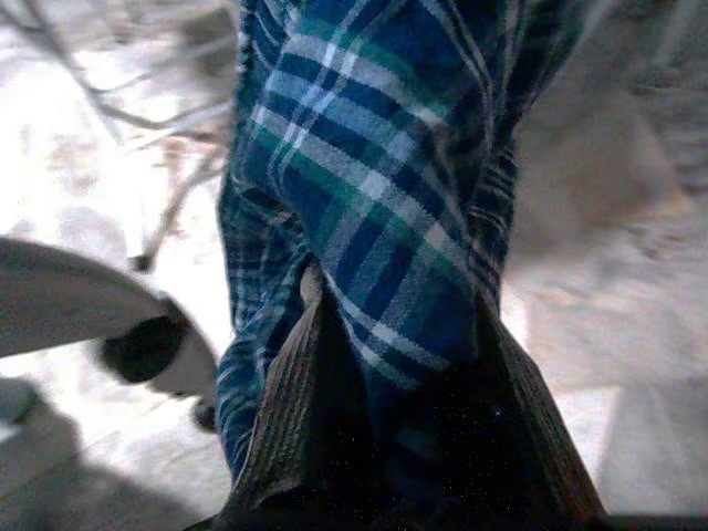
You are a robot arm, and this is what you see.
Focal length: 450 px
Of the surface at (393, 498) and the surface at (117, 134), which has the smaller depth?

surface at (393, 498)

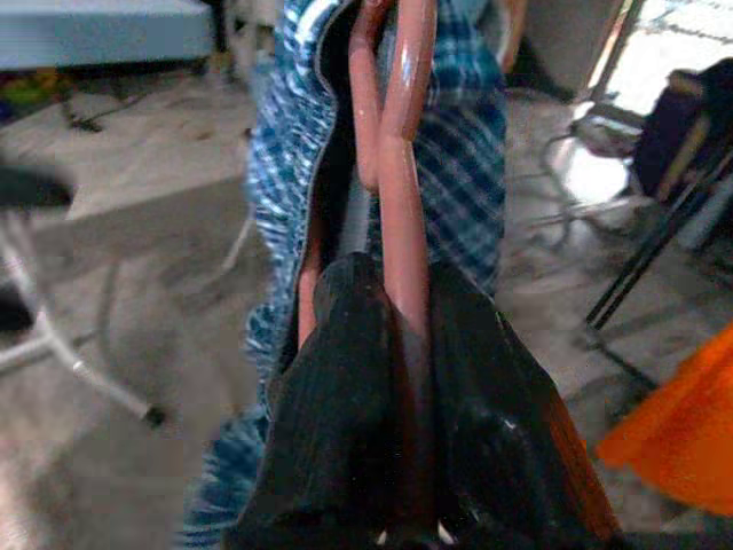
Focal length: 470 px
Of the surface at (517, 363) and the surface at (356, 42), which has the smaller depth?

surface at (517, 363)

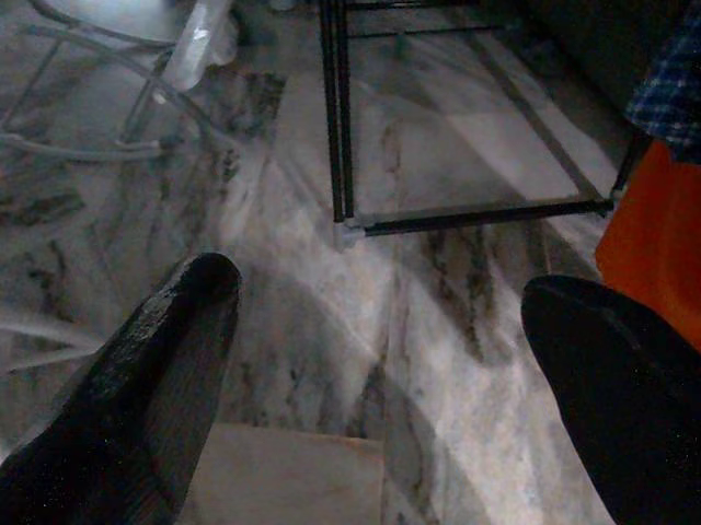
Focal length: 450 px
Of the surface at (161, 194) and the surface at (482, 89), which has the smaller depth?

surface at (161, 194)

